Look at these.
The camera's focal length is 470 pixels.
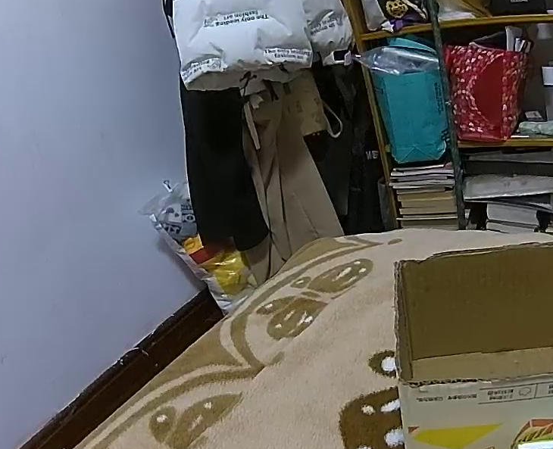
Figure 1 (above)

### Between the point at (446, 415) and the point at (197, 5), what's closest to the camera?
the point at (446, 415)

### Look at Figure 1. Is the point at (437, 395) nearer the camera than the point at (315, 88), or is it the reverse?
the point at (437, 395)

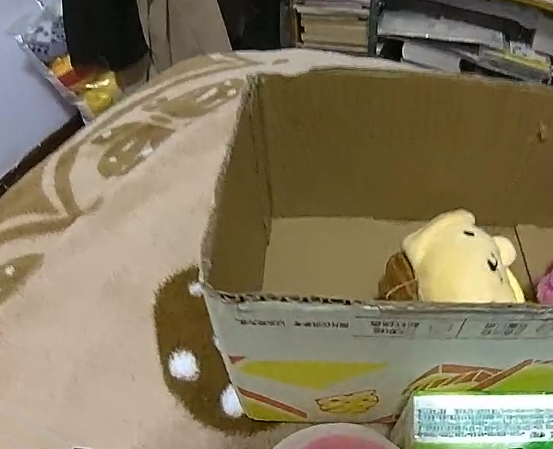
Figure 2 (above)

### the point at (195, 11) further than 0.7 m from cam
yes

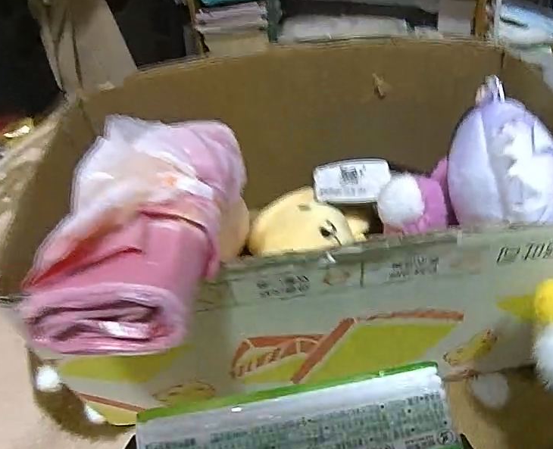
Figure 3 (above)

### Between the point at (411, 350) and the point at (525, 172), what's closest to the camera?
the point at (525, 172)

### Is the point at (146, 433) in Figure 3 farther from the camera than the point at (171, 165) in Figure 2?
no

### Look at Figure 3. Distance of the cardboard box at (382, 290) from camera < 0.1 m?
no

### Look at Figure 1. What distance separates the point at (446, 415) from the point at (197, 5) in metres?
about 0.956 m

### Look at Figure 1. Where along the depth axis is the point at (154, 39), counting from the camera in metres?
about 1.344 m

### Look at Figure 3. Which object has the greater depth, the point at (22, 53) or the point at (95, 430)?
the point at (22, 53)

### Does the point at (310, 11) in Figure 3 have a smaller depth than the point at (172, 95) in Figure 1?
yes

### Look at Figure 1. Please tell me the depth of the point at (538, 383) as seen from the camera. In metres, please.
about 0.222 m

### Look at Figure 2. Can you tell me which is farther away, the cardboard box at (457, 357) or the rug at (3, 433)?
the rug

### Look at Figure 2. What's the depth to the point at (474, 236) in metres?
about 0.233 m

